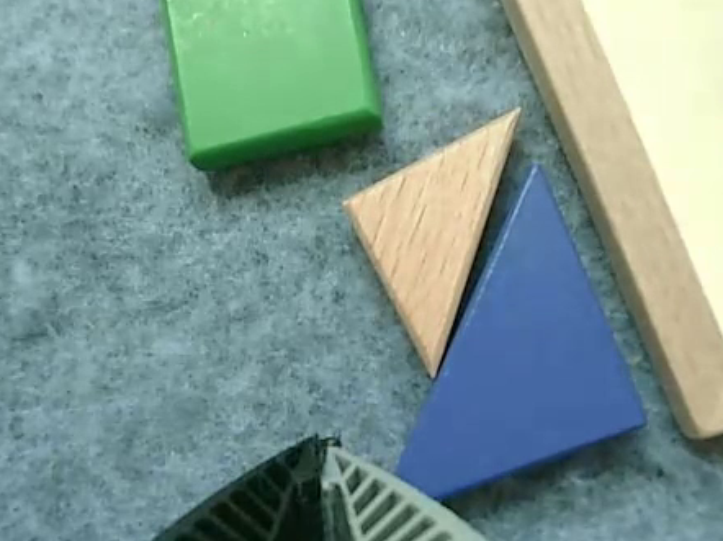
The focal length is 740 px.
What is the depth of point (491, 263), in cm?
12.3
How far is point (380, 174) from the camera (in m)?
0.135
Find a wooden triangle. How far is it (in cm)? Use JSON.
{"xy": [434, 229], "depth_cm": 12.4}
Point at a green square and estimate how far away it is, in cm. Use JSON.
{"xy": [270, 56], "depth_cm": 12.9}
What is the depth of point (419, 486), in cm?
12.1
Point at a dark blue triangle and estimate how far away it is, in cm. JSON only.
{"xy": [529, 353], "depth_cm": 12.0}
